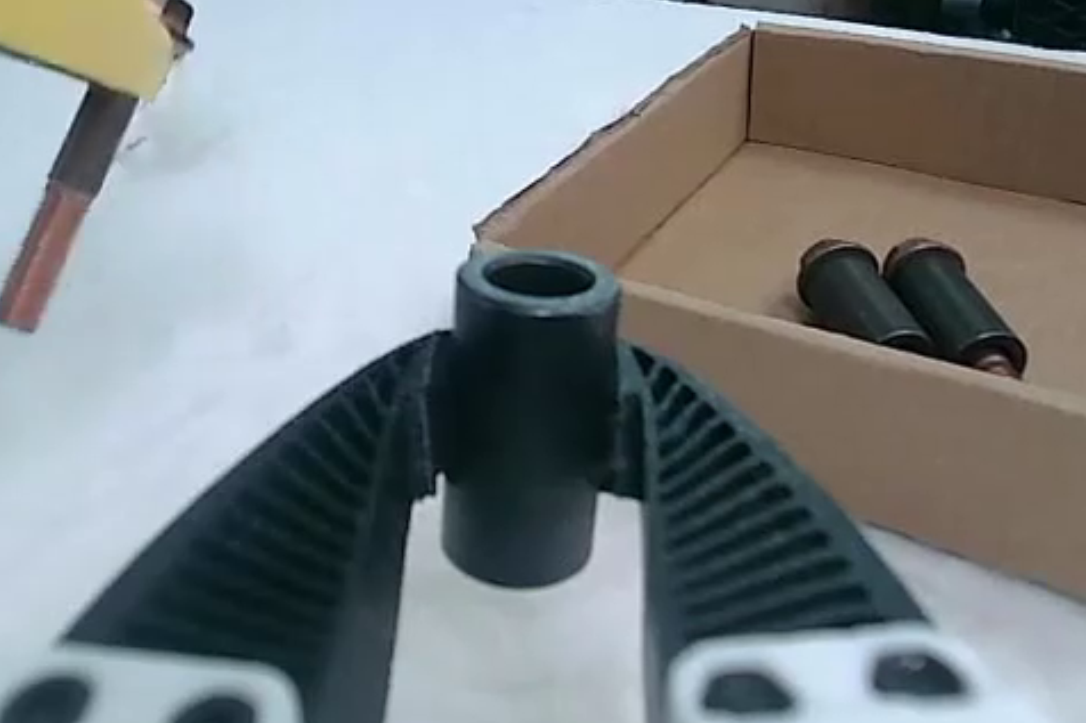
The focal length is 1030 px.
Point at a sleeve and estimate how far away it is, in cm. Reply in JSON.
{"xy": [535, 427], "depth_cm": 11.7}
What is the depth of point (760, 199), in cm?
30.8
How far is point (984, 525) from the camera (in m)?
0.181
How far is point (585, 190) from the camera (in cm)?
26.2
